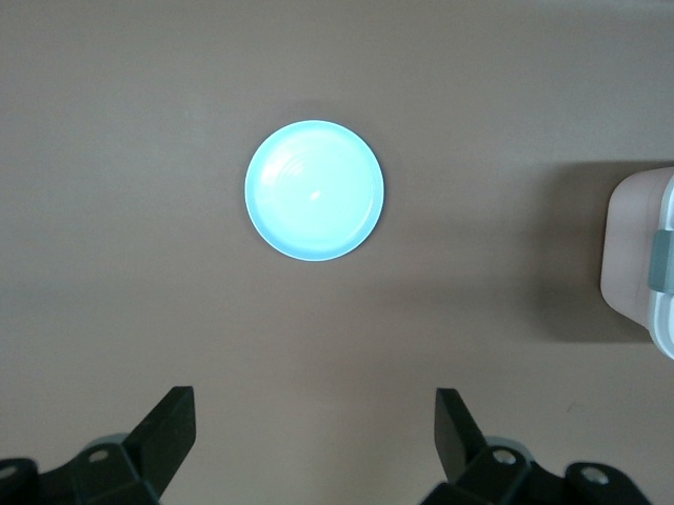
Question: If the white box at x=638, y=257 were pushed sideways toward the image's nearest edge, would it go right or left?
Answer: right

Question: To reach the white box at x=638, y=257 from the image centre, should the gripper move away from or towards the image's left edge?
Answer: away from

